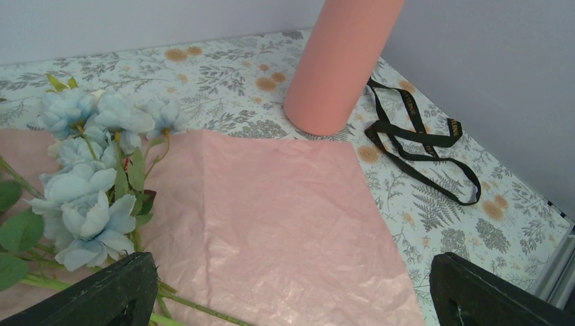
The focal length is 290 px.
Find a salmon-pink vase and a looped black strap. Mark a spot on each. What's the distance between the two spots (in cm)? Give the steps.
Salmon-pink vase: pixel (356, 22), depth ≈ 37.2 cm
Looped black strap: pixel (382, 125), depth ≈ 57.8 cm
Gap in the image plane ≈ 14.5 cm
Depth gap = 57.8 − 37.2 = 20.6 cm
Straight-line distance = √(gap in the image plane² + depth gap²) = √(14.5² + 20.6²) = 25.2 cm
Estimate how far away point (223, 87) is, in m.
0.543
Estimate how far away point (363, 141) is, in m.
0.555
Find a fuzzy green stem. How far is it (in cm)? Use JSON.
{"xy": [5, 166], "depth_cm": 31.1}
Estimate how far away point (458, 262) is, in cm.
8.2
